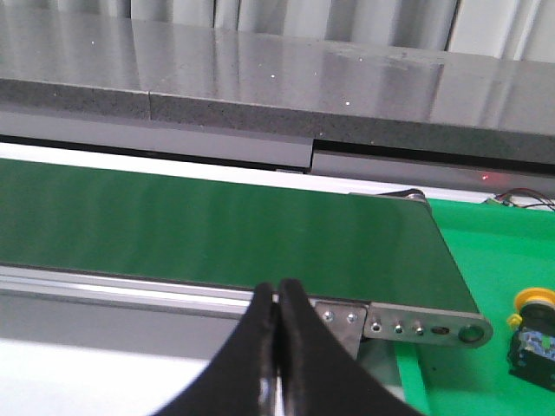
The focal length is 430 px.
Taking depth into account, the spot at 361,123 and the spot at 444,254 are 10.0 inches apart.
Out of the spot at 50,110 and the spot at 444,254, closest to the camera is the spot at 444,254.
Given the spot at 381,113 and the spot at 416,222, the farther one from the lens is the spot at 381,113.
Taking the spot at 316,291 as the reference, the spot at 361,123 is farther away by 10.4 inches.
